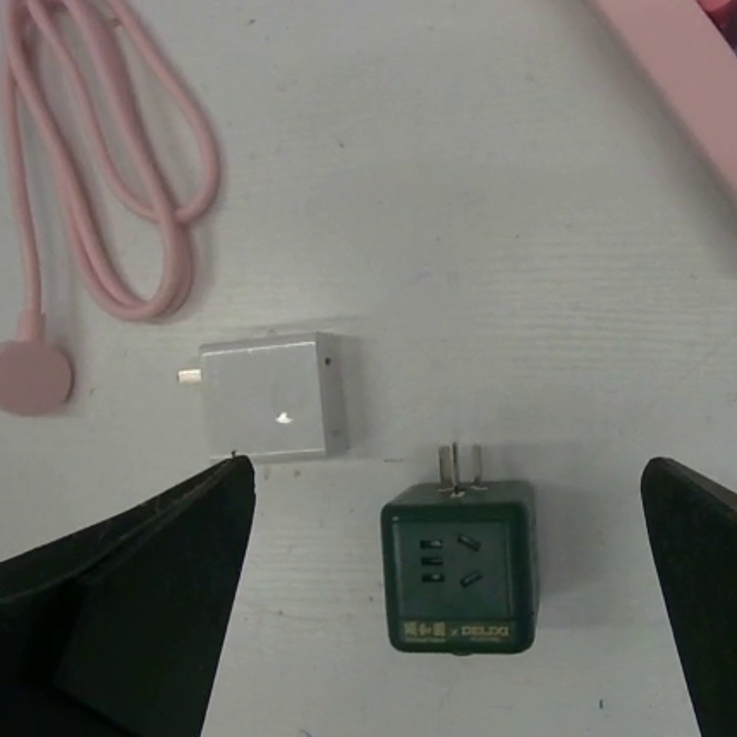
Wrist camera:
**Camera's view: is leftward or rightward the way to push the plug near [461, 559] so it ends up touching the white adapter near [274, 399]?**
leftward

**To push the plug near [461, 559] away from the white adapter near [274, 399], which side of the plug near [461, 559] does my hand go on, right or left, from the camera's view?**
left

